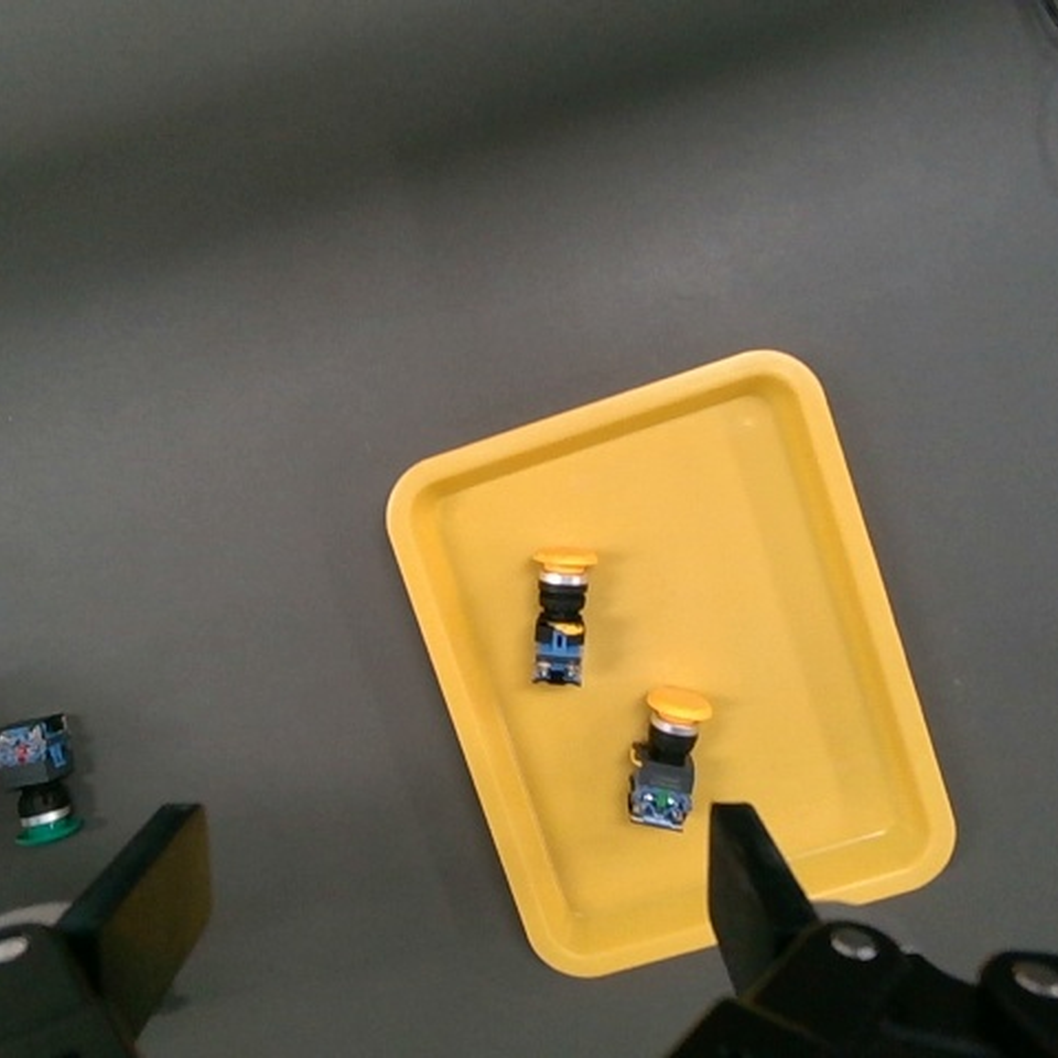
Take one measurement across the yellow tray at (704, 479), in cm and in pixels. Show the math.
Real span ≈ 26.6 cm
Opposite edges: (461, 743), (888, 601)
Apparent span = √((888 - 461)² + (743 - 601)²) = 450 px
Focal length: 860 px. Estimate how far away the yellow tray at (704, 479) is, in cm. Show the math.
Depth = focal length · real span / apparent span = 860 · 26.6 / 450 = 50.8 cm
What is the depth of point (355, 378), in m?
0.54
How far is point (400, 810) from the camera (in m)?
0.56
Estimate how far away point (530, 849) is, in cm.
53.5
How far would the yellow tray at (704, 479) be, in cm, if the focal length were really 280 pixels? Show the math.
Depth = focal length · real span / apparent span = 280 · 26.6 / 450 = 16.6 cm
